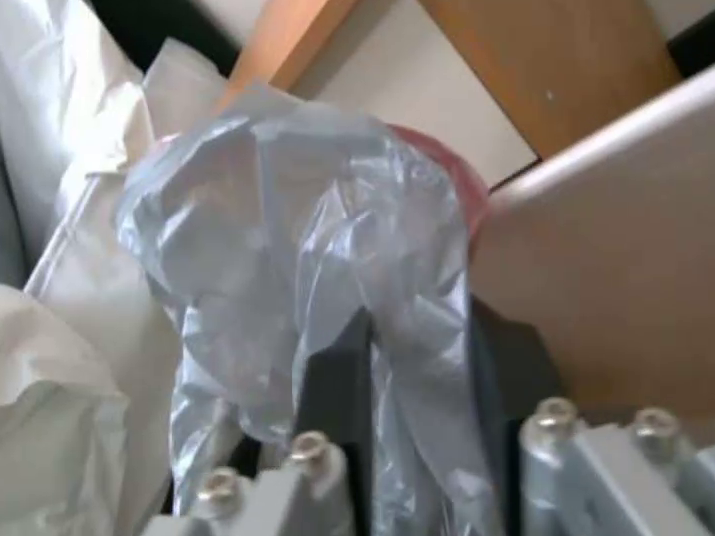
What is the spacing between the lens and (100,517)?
0.48 meters

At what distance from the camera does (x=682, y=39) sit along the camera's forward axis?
1.852 ft

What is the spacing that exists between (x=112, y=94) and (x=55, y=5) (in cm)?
10.5

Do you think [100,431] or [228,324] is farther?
[100,431]

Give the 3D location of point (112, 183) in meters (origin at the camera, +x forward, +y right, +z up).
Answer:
(0.598, -0.294, 0.076)

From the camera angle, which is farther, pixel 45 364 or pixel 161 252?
pixel 45 364

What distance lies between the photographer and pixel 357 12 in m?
0.30

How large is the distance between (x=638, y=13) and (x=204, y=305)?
1.839 feet

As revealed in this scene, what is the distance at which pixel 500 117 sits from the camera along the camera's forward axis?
1.060 feet

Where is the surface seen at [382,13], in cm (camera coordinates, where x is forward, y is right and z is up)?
(29.5, 1.6, 11.7)

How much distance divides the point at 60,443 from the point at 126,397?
0.06 m

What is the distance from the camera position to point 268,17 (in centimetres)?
56.5

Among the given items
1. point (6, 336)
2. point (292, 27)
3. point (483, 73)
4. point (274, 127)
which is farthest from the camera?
point (6, 336)

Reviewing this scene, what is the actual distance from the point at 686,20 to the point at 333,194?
2.026 ft

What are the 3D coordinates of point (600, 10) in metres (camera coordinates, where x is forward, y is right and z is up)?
(0.442, 0.232, 0.184)

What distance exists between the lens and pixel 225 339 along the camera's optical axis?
0.543 feet

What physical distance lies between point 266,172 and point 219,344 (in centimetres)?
5.2

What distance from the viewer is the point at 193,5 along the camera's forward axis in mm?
724

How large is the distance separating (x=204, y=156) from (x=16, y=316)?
39.9 cm

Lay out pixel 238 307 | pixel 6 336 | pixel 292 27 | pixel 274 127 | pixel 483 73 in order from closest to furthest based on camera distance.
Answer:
pixel 274 127 → pixel 238 307 → pixel 483 73 → pixel 292 27 → pixel 6 336

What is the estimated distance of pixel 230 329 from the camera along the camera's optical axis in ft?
0.54

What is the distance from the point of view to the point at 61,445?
459 mm

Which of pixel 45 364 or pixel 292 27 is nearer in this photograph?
pixel 292 27
